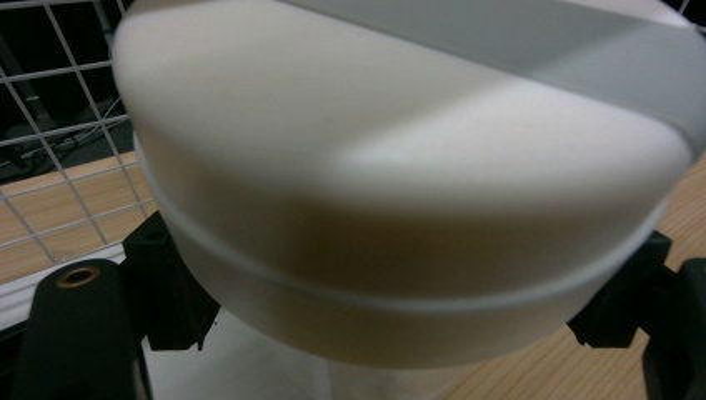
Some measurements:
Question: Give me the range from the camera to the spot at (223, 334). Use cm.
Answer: 17.4 centimetres

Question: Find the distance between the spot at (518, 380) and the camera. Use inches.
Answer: 6.6 inches

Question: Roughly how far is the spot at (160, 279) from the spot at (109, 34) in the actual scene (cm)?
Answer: 177.4 centimetres

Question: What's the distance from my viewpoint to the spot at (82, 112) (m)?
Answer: 1.679 metres

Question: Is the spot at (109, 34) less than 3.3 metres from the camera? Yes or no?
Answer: Yes

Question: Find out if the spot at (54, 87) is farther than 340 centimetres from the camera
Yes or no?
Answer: No

